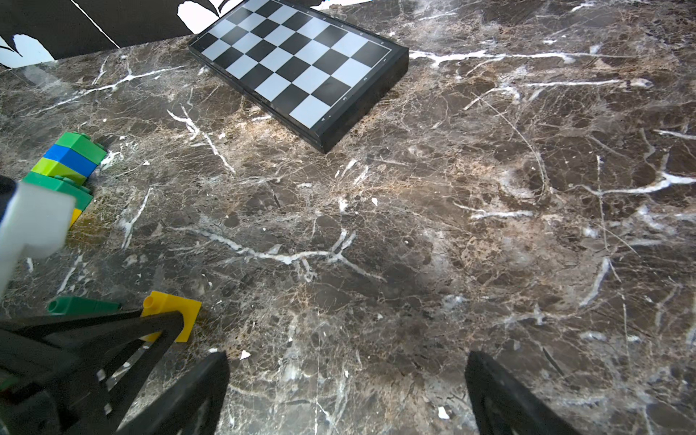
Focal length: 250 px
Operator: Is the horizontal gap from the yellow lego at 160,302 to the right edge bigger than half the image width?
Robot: yes
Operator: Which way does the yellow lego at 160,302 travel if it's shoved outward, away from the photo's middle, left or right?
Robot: left
